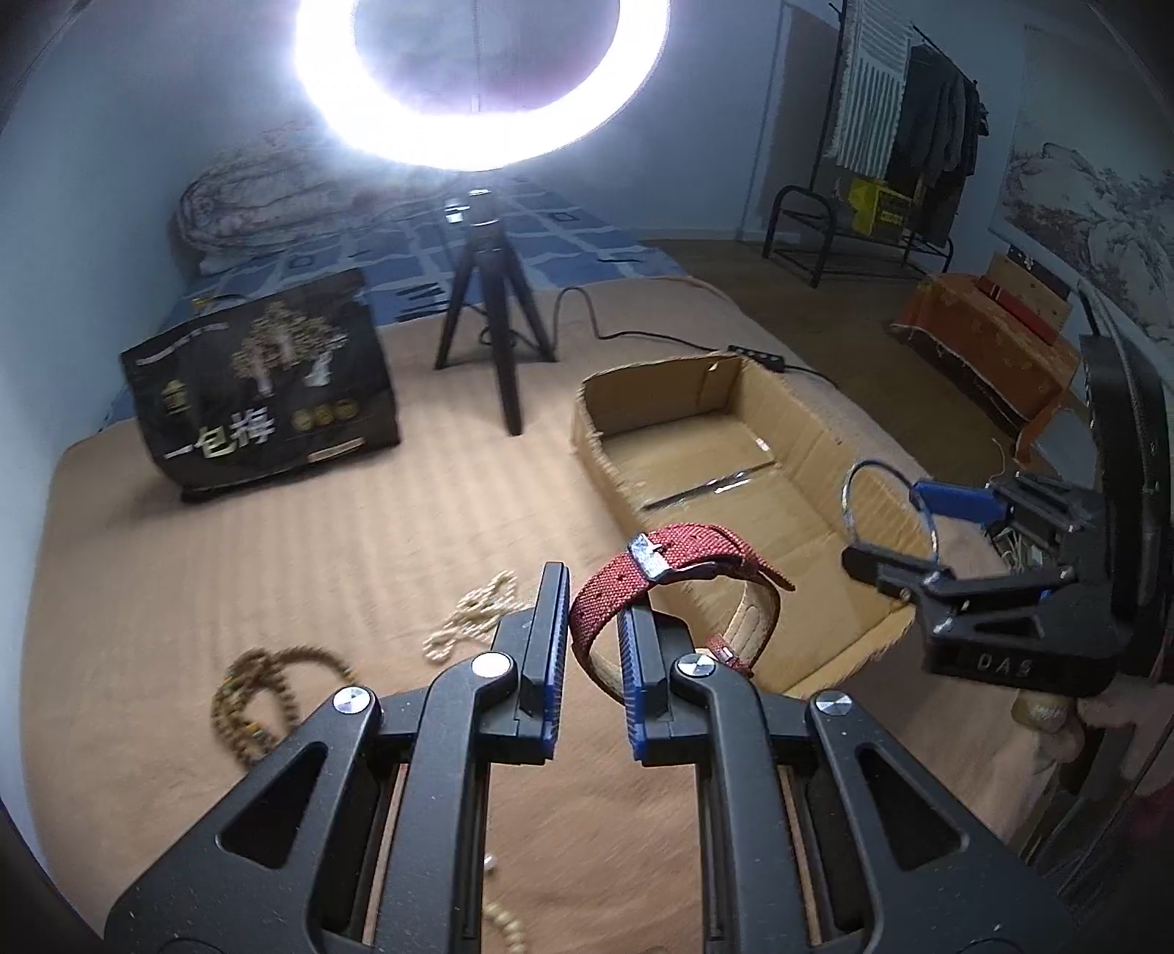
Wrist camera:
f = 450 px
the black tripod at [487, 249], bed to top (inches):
7.0
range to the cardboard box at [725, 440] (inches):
15.1
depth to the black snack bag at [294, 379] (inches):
11.7
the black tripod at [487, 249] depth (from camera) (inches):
12.9
